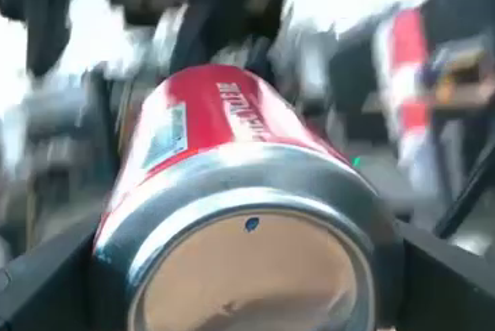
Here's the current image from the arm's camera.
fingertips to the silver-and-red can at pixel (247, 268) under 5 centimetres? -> yes
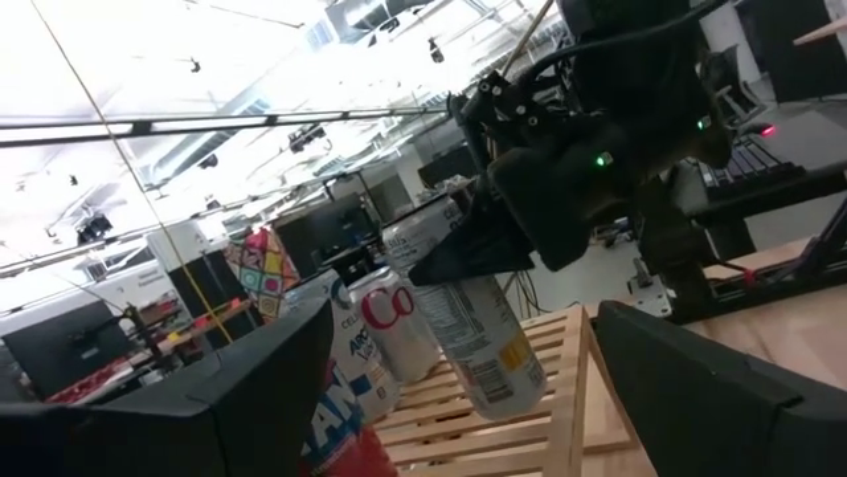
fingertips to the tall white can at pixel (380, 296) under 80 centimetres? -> yes
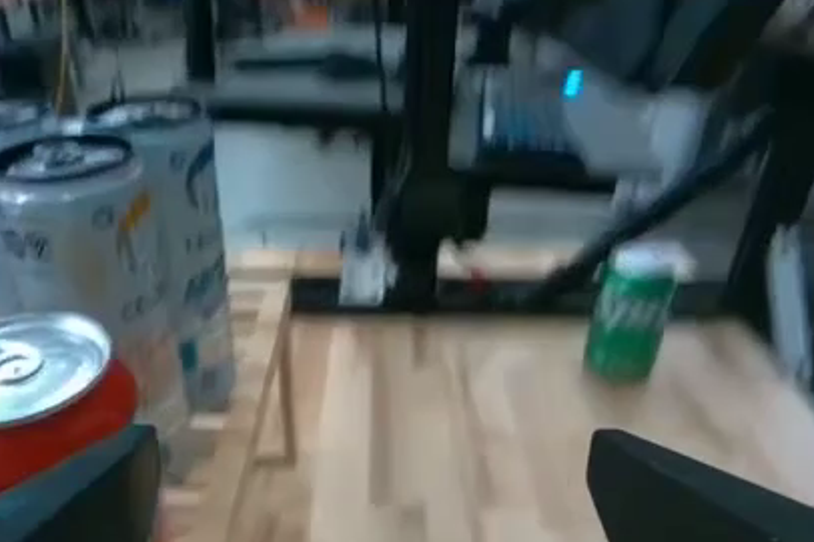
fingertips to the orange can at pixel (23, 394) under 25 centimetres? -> yes
